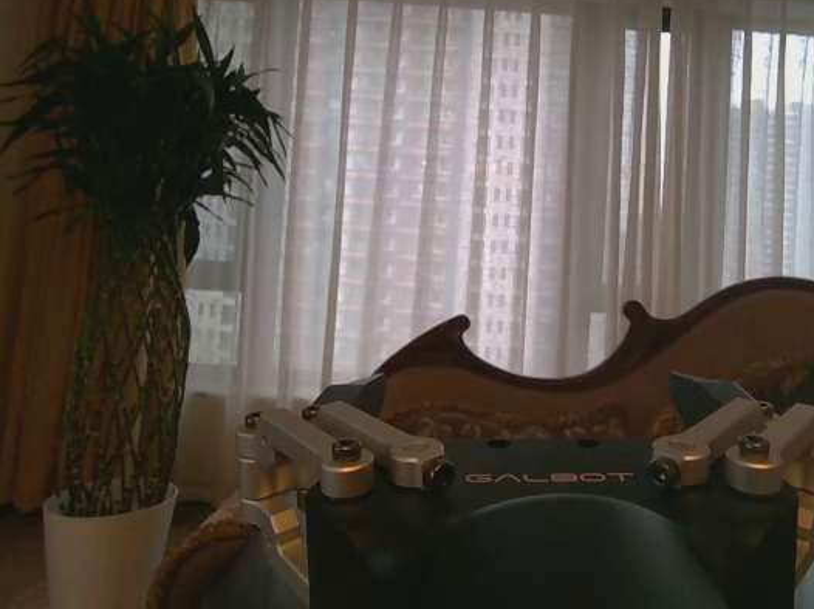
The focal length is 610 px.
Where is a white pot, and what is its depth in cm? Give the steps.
Position in the image: (107, 549)
Opposite edges: (45, 546), (164, 546)
Apparent size = 164 − 45 = 119 px
Actual size ≈ 30.9 cm
Distance from the camera = focal length × actual size / apparent size = 610 × 30.9 / 119 = 158.4 cm
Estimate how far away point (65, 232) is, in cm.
230.9
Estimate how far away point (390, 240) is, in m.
2.533
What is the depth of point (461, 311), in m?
2.513
